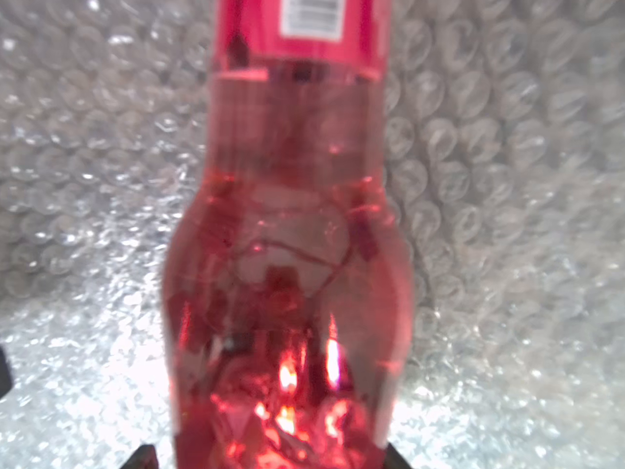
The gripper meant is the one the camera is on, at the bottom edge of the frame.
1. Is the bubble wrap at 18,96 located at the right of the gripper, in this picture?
Nope.
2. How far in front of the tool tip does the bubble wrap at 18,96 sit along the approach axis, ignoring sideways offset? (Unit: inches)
1.8
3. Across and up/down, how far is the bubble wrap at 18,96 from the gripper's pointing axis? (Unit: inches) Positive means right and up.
-2.9, 3.4
